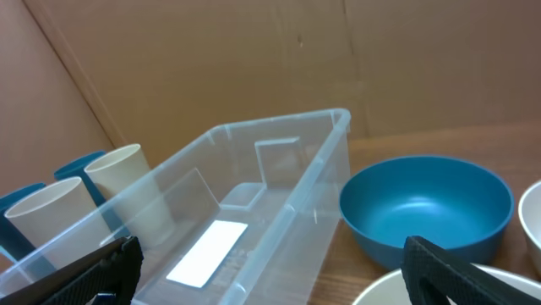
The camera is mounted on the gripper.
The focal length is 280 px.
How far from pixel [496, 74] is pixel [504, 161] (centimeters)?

16.8

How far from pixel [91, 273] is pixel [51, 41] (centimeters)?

112.1

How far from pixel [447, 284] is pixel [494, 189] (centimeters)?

28.7

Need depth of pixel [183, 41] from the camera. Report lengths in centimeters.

68.7

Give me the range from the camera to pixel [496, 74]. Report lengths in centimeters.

47.0

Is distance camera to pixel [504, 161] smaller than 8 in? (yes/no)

no

